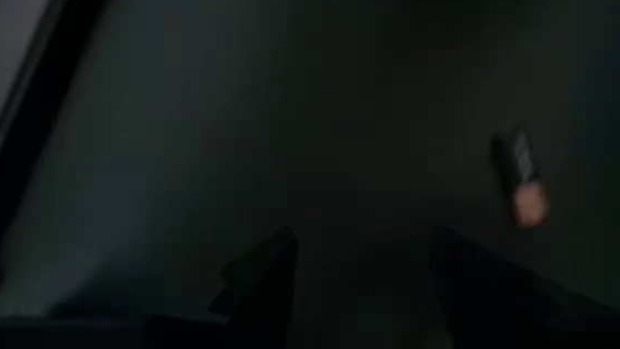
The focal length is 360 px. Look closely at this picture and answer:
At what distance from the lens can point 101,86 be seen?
29.4 cm

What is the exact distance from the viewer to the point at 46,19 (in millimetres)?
296

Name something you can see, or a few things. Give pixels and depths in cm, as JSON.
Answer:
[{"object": "copper-ended battery", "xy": [519, 176], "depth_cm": 17.9}]

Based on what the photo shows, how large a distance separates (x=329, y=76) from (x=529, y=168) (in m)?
0.130

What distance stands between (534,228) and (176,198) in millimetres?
227

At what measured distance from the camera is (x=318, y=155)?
0.748 ft

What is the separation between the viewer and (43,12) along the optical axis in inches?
11.68

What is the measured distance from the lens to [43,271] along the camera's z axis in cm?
28.3

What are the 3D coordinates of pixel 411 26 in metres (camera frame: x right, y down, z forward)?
(0.064, -0.092, 0.222)

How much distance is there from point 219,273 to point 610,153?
0.238 metres

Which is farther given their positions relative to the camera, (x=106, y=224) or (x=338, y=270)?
(x=106, y=224)

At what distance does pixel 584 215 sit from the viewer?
17.8 centimetres

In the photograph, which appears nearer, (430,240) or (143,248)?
(430,240)

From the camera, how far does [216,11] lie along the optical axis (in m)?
0.270

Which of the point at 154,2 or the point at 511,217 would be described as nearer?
the point at 511,217

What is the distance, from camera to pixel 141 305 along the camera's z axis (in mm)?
251

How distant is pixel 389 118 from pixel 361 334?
0.424 feet

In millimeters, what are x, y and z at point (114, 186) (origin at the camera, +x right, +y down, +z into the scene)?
(-148, 9, 274)
